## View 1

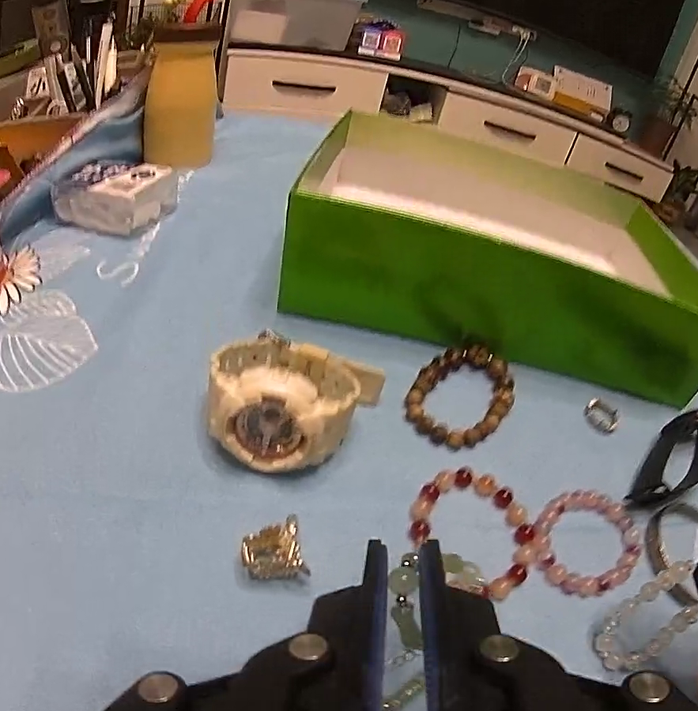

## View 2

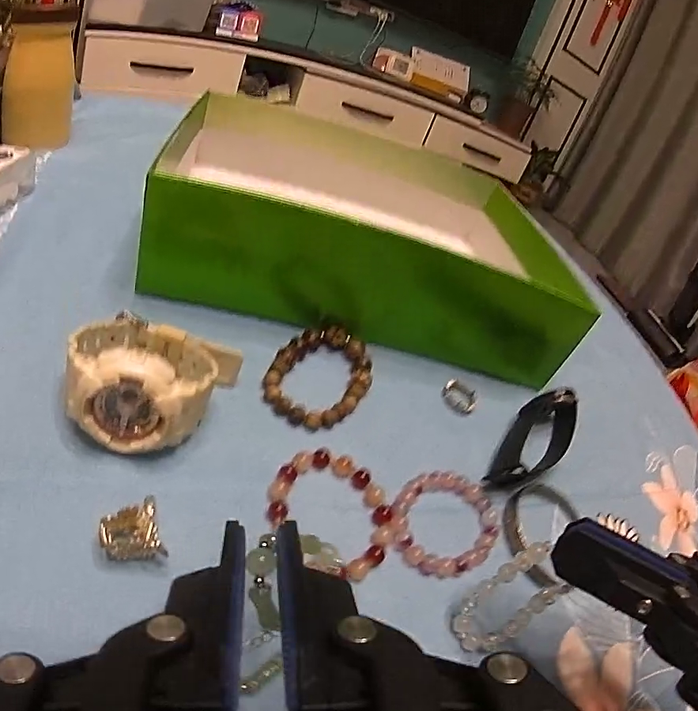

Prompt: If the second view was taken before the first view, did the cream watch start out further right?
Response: no

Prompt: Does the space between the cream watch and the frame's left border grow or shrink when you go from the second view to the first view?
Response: grow

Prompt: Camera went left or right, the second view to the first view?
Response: left

